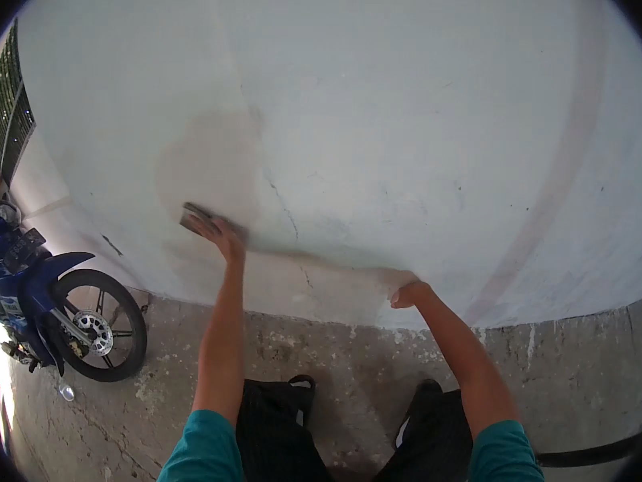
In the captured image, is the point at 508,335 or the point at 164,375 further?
the point at 164,375

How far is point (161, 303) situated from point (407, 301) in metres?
1.157

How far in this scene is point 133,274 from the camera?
0.910m

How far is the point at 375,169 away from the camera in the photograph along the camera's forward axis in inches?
14.13

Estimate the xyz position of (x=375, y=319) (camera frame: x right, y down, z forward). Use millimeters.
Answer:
(181, 261, 782)

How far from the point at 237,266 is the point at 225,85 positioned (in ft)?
1.068

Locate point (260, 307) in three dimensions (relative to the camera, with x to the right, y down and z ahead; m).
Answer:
(-0.223, 0.243, 0.862)

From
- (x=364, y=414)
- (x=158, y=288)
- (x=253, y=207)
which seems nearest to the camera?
(x=253, y=207)

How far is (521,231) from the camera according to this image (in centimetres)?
38.1

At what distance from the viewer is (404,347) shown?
2.539ft

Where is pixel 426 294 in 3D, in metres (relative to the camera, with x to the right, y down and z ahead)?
(0.219, 0.109, 0.470)

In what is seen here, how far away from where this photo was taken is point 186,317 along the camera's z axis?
0.954 metres

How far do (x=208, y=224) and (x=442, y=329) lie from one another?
1.689 feet

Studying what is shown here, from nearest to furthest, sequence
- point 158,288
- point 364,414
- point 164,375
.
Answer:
1. point 364,414
2. point 164,375
3. point 158,288

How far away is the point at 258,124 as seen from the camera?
0.332 meters

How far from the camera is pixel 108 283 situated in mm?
730

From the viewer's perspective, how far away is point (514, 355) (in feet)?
2.130

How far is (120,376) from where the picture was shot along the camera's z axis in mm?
742

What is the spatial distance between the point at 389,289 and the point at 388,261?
0.121 metres

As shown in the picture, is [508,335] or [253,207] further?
[508,335]

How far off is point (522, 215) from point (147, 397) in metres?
1.387

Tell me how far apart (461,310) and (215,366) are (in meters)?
0.682
